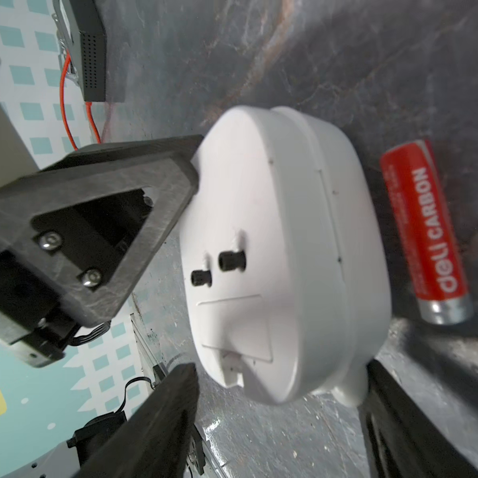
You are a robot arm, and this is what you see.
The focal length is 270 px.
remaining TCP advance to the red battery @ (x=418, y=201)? 0.9cm.
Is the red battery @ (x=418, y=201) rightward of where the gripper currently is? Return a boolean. True
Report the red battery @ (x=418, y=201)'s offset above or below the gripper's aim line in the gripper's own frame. Up 6.1cm.
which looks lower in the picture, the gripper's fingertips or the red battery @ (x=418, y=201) The gripper's fingertips.
